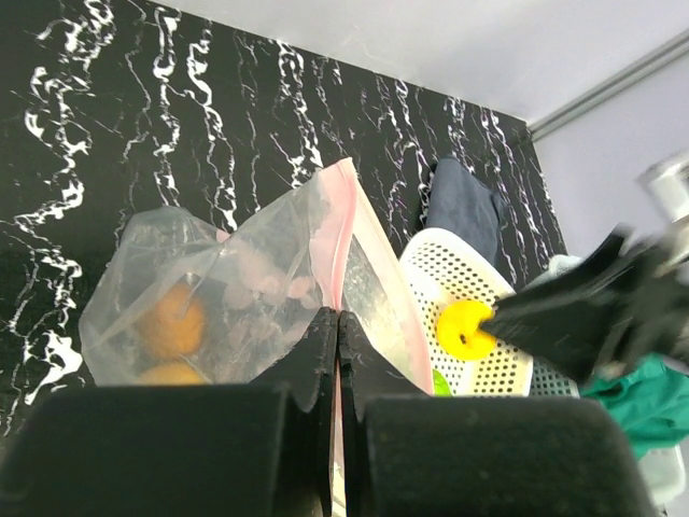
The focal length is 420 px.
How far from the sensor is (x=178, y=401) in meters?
0.033

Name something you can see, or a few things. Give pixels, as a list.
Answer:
- fake food (169, 320)
- zip-top bag (258, 269)

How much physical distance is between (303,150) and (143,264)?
0.846ft

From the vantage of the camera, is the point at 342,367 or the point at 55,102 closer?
the point at 342,367

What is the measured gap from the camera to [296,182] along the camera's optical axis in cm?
53.7

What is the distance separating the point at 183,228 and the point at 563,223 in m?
0.784

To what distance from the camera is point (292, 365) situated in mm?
92

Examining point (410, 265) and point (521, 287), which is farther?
point (521, 287)

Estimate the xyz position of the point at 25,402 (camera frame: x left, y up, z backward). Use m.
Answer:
(0.253, -0.110, -0.327)

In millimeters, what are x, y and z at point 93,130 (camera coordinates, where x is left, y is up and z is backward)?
(254, 132, -418)

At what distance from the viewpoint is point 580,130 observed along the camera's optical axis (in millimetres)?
892

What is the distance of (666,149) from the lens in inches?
30.09

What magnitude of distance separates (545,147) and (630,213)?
0.785 ft

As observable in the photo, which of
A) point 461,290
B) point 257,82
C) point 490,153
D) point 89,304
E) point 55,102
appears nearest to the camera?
point 89,304

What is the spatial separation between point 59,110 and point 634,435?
0.880 m

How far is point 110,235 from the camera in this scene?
0.398 m

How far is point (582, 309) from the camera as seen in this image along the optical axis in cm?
26.8

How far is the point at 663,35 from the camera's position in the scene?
728 millimetres
